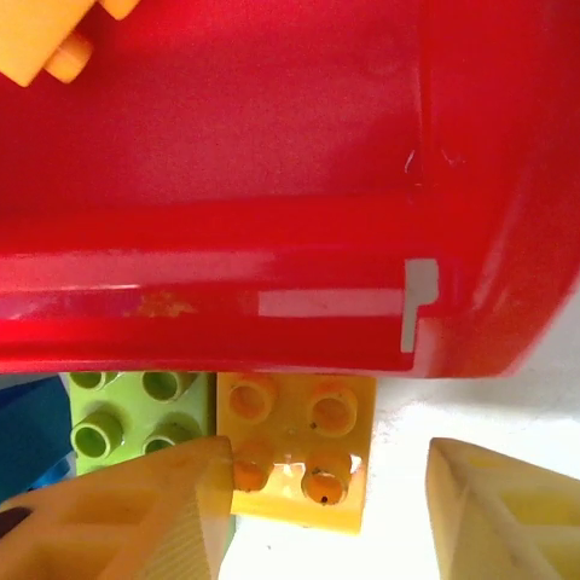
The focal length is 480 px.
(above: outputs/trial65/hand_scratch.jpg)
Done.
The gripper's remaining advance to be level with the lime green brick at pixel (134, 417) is 8 millimetres.
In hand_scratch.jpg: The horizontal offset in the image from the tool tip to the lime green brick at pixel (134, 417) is 42 millimetres left.
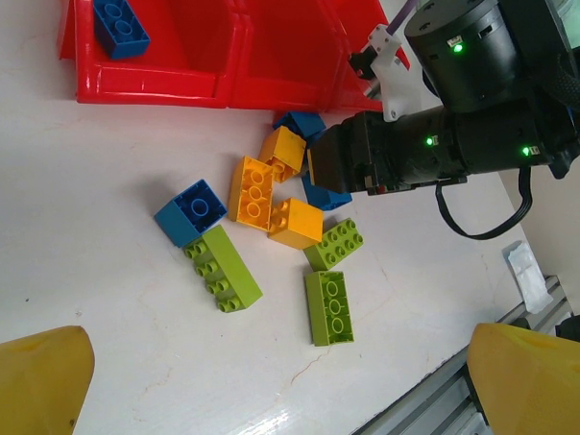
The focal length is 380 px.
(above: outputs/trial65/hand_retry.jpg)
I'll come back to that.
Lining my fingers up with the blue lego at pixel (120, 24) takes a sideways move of 124 millimetres left.
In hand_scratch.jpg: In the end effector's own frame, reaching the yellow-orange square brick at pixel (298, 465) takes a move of 7 millimetres left, 4 millimetres down and 2 millimetres forward.
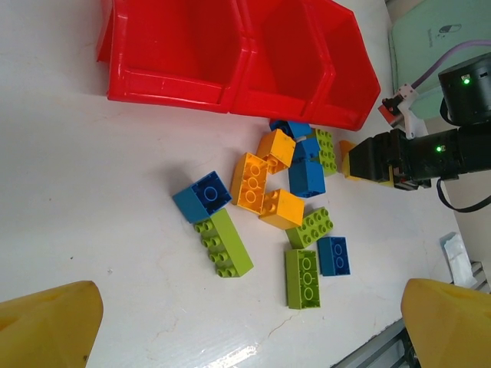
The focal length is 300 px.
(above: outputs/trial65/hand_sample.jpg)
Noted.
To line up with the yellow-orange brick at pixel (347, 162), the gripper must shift right.
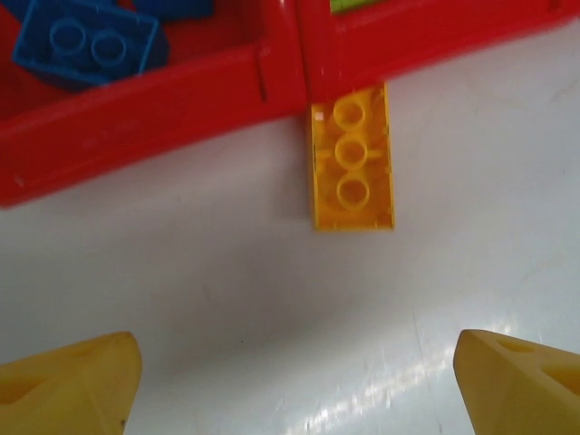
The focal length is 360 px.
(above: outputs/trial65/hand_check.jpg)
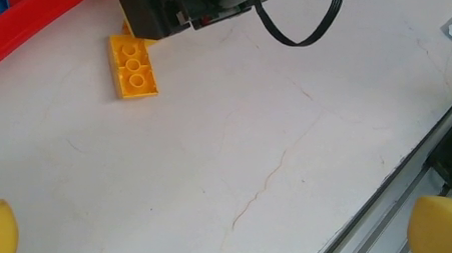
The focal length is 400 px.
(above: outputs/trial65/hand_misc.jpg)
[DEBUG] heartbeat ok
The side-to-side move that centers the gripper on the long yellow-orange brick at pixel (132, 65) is 67 millimetres left.
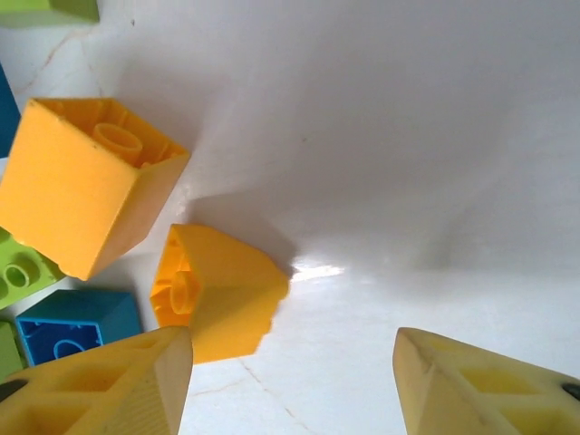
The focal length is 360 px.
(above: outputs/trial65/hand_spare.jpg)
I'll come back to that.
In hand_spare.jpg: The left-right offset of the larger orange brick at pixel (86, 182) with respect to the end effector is 53 millimetres left.
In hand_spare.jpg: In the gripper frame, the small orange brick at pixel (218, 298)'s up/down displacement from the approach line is 6 millimetres up.
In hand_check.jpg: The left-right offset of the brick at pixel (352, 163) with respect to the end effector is 23 millimetres right.
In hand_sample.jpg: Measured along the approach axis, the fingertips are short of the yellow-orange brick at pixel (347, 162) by 334 millimetres.
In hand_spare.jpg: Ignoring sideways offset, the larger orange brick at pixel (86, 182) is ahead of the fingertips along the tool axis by 15 millimetres.
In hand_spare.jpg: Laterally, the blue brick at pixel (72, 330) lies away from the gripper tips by 76 millimetres left.
